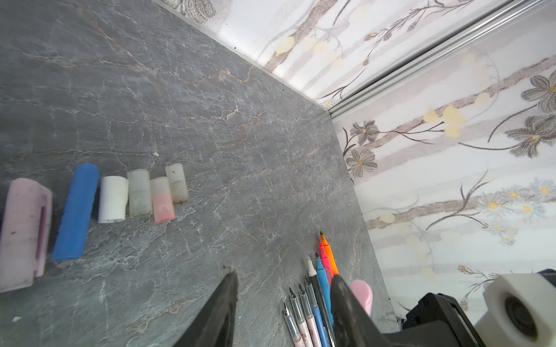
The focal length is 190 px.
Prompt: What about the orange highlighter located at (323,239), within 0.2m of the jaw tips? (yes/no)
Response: no

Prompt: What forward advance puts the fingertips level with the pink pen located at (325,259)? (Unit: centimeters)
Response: 18.4cm

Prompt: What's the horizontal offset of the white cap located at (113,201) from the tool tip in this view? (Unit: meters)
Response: left 0.124m

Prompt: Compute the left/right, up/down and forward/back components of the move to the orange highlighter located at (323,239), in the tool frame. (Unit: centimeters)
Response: right 7.8cm, down 18.7cm and forward 21.5cm

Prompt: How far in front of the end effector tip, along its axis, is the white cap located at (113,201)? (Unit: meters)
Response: 0.058m

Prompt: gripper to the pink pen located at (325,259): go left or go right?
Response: right

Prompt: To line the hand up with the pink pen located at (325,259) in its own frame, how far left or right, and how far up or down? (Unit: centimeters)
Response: right 7.7cm and down 20.2cm

